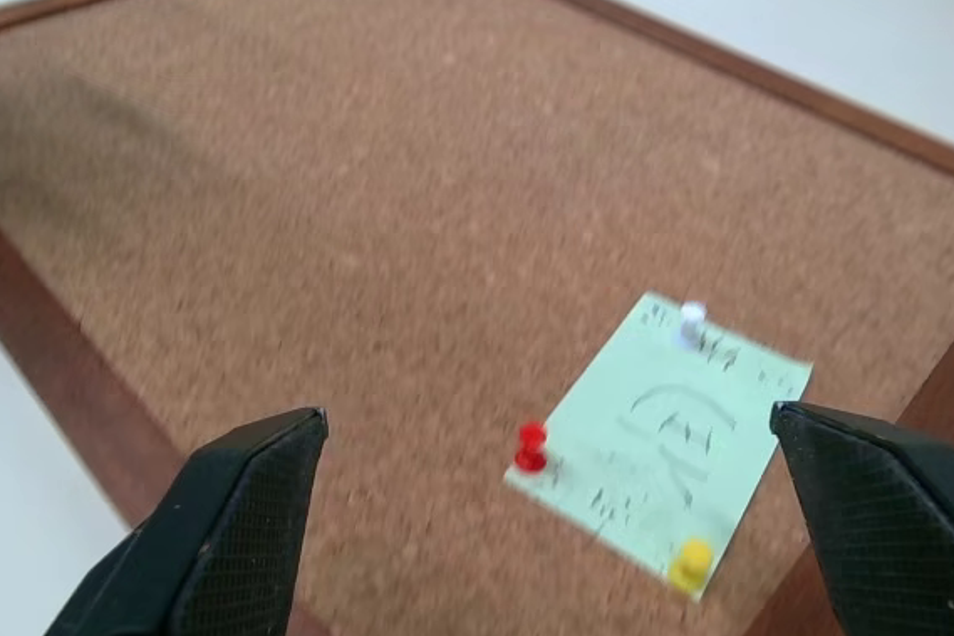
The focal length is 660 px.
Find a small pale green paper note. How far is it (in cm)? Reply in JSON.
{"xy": [658, 450], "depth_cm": 16.1}
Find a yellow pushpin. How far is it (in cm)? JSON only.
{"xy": [688, 573], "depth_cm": 13.6}
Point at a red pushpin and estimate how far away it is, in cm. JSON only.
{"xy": [532, 460], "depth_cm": 15.7}
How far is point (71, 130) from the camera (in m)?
0.23
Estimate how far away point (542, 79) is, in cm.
26.9
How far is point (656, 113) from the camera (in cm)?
25.6
